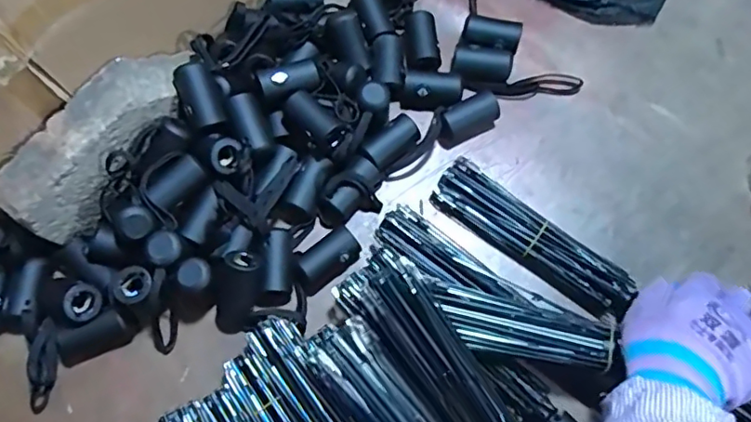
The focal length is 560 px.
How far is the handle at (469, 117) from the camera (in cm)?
57.3
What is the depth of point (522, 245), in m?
0.52
